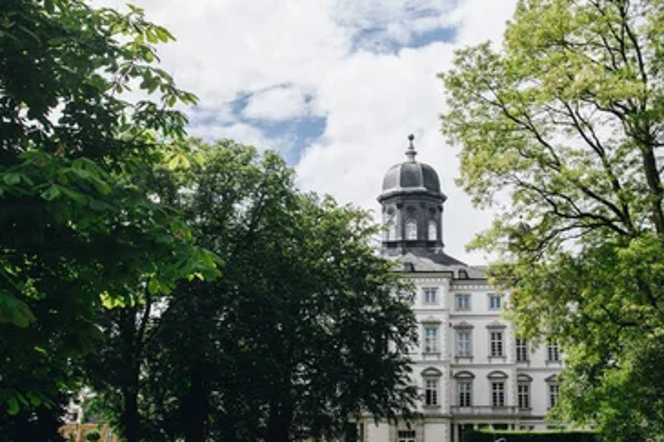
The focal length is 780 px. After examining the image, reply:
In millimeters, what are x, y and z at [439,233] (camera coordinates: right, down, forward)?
(8351, 988, 60338)

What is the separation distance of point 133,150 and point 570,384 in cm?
3050

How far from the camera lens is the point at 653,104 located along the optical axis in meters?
19.6

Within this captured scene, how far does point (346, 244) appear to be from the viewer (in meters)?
40.3

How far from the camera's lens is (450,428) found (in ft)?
180

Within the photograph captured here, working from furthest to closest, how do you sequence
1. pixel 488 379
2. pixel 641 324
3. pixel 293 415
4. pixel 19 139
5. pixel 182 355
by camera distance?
pixel 488 379
pixel 293 415
pixel 182 355
pixel 641 324
pixel 19 139

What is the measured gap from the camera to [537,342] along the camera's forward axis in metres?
22.1

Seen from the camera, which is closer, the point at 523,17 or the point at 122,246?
the point at 122,246

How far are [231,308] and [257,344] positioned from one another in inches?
85.9

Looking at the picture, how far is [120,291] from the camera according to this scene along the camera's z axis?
6.91m

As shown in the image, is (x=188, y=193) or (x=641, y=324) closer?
(x=641, y=324)

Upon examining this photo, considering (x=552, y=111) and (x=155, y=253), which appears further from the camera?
(x=552, y=111)

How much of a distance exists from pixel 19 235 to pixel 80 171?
938mm

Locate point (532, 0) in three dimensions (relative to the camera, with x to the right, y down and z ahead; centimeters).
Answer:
(577, -636, 2209)

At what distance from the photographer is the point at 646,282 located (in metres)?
19.0

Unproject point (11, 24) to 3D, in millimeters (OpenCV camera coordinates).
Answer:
(-2367, -1463, 6034)

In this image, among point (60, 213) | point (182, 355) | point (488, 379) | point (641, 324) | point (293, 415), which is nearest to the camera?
point (60, 213)

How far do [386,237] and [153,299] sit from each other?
29.4m

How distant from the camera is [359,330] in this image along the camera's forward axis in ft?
128

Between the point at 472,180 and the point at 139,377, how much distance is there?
17.7 meters

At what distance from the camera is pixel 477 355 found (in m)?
56.8

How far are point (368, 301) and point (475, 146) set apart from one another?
1840 cm

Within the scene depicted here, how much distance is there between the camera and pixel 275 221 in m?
36.4
